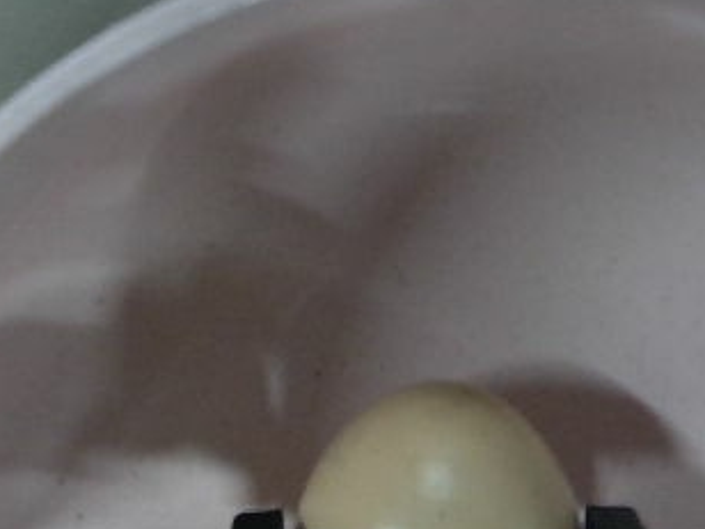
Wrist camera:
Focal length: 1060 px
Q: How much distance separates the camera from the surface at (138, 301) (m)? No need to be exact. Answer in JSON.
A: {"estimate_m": 0.16}
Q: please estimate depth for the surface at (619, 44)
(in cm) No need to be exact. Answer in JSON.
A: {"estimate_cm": 15}
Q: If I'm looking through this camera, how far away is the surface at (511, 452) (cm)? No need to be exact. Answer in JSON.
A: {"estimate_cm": 15}
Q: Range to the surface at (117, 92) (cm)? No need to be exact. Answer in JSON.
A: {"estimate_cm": 15}
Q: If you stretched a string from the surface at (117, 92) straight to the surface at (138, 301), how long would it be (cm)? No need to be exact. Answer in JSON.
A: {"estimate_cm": 3}
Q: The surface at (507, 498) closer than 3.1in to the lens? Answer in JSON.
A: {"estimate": false}
